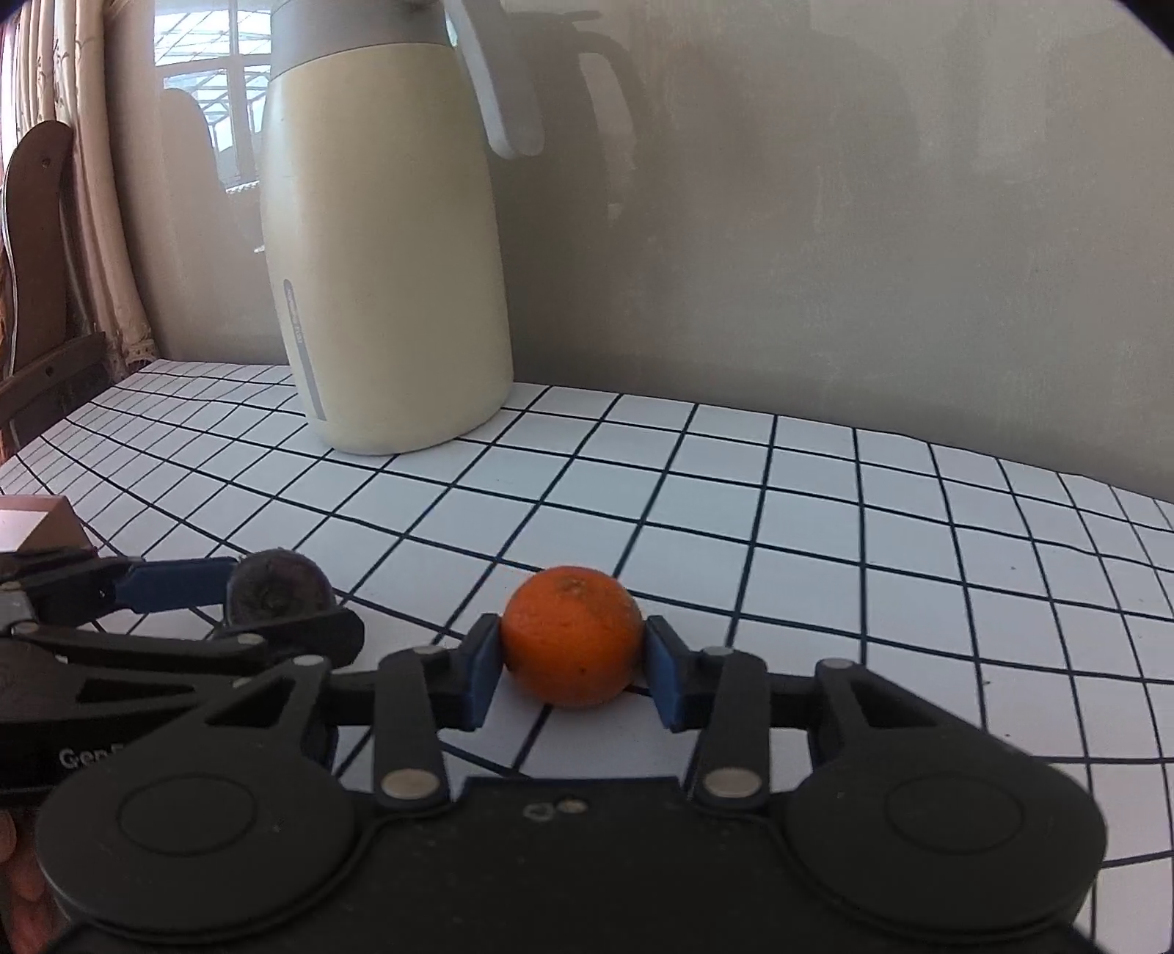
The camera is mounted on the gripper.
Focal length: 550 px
The physical width of the large orange comes out to 3.3 cm.
Of the large orange and the cream thermos jug, the camera is closer to the large orange.
